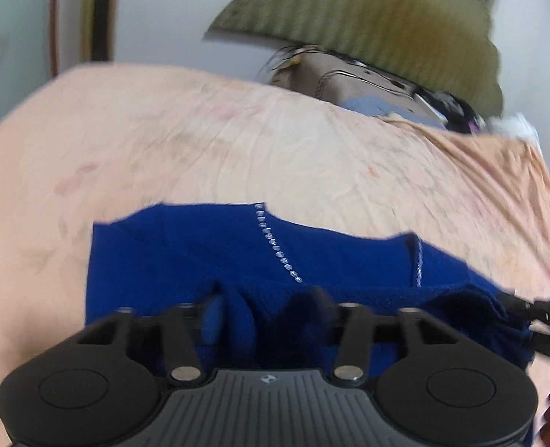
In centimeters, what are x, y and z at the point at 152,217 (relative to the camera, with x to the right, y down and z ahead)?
(-9.7, -0.5, 20.5)

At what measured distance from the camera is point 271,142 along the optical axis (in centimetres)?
34.7

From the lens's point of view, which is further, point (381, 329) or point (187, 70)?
point (187, 70)

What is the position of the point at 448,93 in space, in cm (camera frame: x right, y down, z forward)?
(80.2, -60.0, 99.1)

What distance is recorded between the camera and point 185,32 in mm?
944

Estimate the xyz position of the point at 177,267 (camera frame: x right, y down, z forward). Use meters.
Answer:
(-0.069, 0.031, 0.185)

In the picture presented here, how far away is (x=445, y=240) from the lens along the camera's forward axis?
31.7 centimetres

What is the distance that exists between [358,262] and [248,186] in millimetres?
130

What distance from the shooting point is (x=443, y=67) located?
4.004 ft

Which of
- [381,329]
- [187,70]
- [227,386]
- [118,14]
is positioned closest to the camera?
[227,386]

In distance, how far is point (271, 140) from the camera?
35.2 cm

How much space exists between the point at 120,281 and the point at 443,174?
1.777 feet

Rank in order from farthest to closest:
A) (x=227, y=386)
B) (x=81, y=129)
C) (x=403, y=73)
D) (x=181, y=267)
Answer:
1. (x=403, y=73)
2. (x=81, y=129)
3. (x=181, y=267)
4. (x=227, y=386)

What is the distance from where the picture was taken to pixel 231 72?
1143mm

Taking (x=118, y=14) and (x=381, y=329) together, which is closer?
(x=381, y=329)

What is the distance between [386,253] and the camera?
267mm

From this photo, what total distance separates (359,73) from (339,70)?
0.179m

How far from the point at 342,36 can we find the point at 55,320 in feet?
4.588

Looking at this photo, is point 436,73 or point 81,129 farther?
point 436,73

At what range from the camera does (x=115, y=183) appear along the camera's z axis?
0.232m

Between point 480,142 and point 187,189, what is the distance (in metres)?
0.790

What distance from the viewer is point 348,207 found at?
302 millimetres

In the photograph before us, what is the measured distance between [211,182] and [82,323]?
0.177 metres
